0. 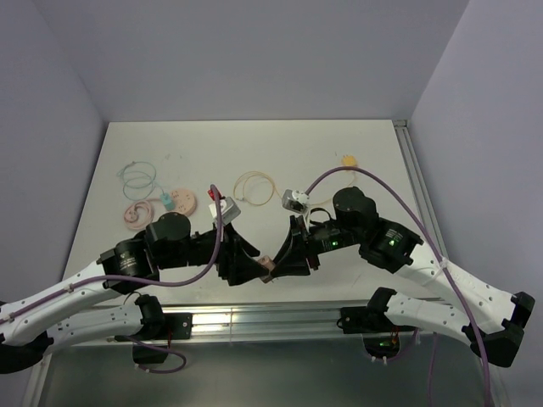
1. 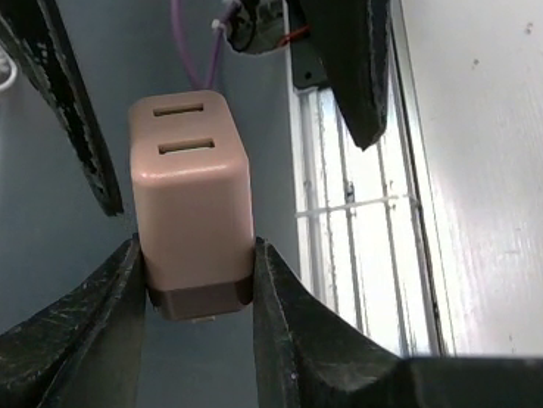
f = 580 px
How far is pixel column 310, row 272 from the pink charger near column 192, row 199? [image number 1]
~13 in
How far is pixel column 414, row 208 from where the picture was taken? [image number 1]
~17 in
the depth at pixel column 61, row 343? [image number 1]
~3 in
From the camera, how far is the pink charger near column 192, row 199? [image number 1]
~5 in
